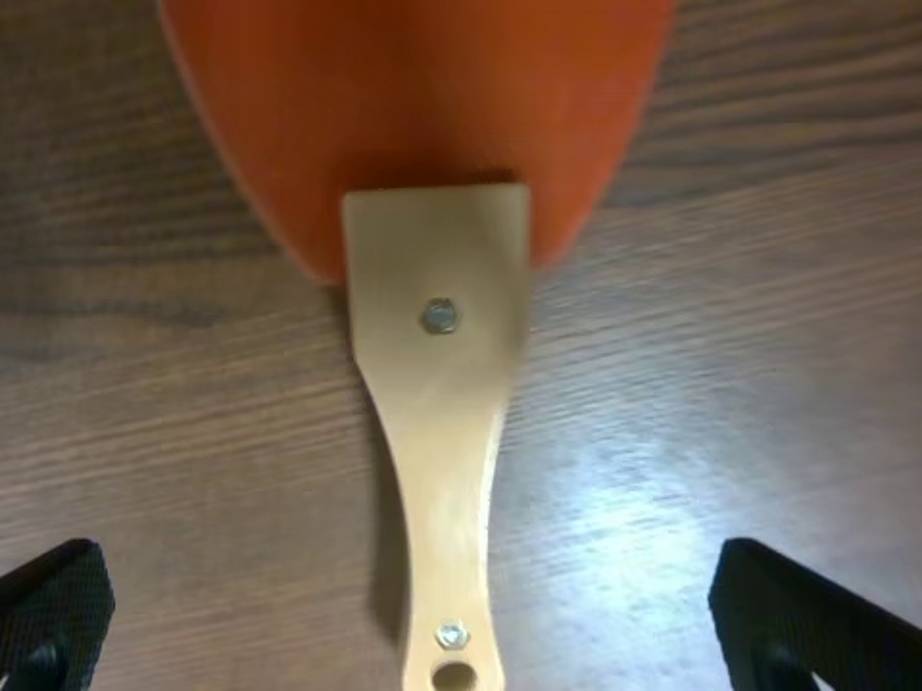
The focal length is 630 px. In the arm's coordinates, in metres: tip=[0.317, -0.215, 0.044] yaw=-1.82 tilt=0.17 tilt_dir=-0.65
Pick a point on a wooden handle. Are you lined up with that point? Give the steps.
Wooden handle: pixel (438, 238)
Spot straight below the gripper: (389, 460)
Offset right in the image: about 0.009 m
Offset up in the image: about 0.047 m
Image right, in the arm's axes = (cos(yaw), sin(yaw)) = (cos(-1.82), sin(-1.82)) = (-0.247, -0.969)
Image up, in the arm's axes = (-sin(yaw), cos(yaw)) = (0.969, -0.247)
Move = offset right * image right + offset up * image up = 0.009 * (-0.247, -0.969) + 0.047 * (0.969, -0.247) = (0.043, -0.020) m
Target = tip + move = (0.317, -0.215) + (0.043, -0.020) = (0.360, -0.235) m
Distance to move = sqrt(0.043^2 + (-0.020)^2) = 0.047 m
Lined up (within 0.02 m)? 0.047 >= 0.02, so no
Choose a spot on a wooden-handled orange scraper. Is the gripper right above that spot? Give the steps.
Wooden-handled orange scraper: pixel (421, 121)
Spot straight below the gripper: (389, 460)
Offset right in the image: about 0.006 m
Offset up in the image: about 0.067 m
Image right, in the arm's axes = (cos(yaw), sin(yaw)) = (cos(-1.82), sin(-1.82)) = (-0.247, -0.969)
Image up, in the arm's axes = (-sin(yaw), cos(yaw)) = (0.969, -0.247)
Move = offset right * image right + offset up * image up = 0.006 * (-0.247, -0.969) + 0.067 * (0.969, -0.247) = (0.063, -0.022) m
Target = tip + move = (0.317, -0.215) + (0.063, -0.022) = (0.380, -0.237) m
Distance to move = sqrt(0.063^2 + (-0.022)^2) = 0.067 m
Lined up (within 0.02 m)? 0.067 >= 0.02, so no
